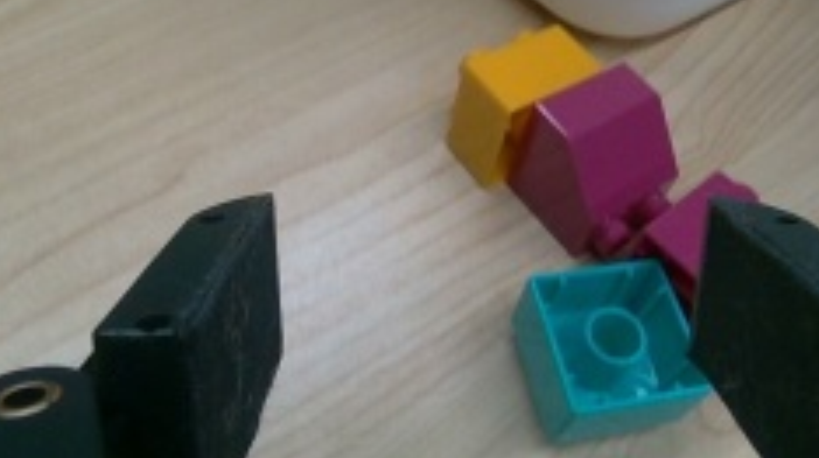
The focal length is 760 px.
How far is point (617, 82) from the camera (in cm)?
19.0
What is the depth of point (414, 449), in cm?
16.3
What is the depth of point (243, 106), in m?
0.212
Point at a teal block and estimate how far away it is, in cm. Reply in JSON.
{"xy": [617, 382], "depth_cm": 16.0}
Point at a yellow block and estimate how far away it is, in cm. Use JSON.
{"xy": [512, 75], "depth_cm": 18.8}
